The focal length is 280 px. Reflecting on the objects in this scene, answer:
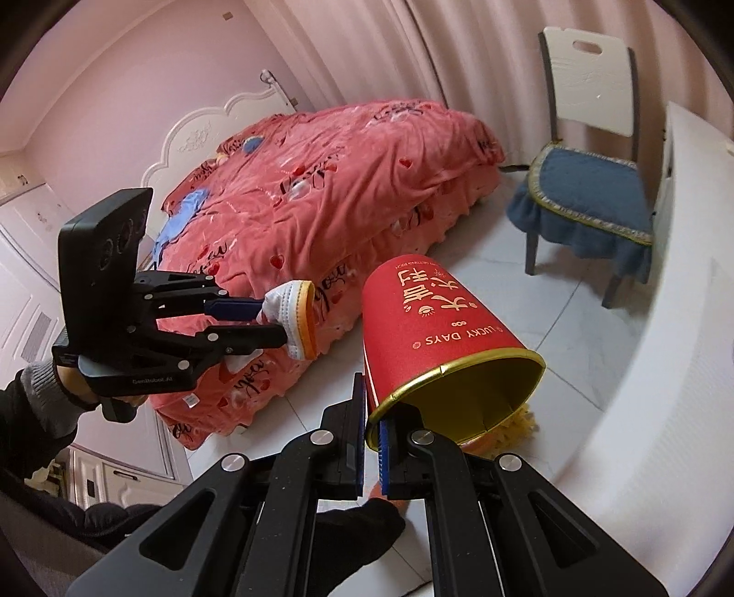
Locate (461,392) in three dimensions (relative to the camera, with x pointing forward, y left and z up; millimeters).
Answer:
(138, -50, -43)

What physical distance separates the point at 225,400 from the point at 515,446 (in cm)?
102.4

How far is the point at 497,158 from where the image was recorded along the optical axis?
1041 mm

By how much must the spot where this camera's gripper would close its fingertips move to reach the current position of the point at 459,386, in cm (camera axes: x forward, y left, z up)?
(1.0, -4.8, -0.3)

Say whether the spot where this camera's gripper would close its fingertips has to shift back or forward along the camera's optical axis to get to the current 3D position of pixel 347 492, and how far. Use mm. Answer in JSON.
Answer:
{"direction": "back", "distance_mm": 61}

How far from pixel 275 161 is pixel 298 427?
1.337 m

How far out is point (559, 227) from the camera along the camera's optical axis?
68.4 centimetres

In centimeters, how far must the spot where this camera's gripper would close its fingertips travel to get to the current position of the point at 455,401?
4.7

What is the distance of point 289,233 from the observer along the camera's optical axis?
81.8cm

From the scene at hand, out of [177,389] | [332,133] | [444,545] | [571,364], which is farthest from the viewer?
[332,133]

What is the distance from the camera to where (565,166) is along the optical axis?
674mm

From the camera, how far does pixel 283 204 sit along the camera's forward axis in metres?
0.900

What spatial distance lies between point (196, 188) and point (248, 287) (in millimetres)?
1937

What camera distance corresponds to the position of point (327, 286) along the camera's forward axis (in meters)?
0.950

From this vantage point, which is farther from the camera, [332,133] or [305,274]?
[332,133]

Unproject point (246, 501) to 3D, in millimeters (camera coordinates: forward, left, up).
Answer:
(61, 33, -53)

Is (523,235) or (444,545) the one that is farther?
(523,235)

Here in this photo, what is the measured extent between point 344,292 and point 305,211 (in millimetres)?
320

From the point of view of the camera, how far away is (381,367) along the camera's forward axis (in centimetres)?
9.8

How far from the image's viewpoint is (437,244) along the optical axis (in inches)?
49.64

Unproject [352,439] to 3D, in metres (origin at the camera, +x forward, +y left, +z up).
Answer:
(0.081, 0.004, -0.040)

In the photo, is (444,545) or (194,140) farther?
(194,140)

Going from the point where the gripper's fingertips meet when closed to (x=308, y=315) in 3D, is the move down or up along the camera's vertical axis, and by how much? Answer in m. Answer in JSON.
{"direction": "up", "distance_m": 0.034}

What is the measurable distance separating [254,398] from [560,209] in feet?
4.106

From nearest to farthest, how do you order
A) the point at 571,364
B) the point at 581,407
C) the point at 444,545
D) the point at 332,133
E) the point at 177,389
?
the point at 444,545 → the point at 177,389 → the point at 581,407 → the point at 571,364 → the point at 332,133

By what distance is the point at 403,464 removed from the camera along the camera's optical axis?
0.240 feet

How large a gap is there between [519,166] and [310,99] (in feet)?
6.355
